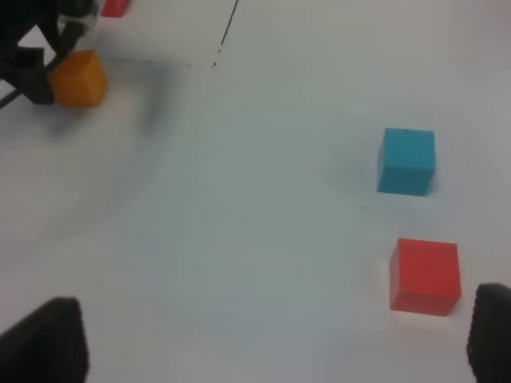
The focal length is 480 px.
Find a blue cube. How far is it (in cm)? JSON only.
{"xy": [407, 162], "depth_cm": 39.6}
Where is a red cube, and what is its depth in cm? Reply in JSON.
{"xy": [425, 276], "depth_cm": 33.7}
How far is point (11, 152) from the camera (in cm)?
45.8
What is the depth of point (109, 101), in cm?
49.4
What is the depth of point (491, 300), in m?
0.109
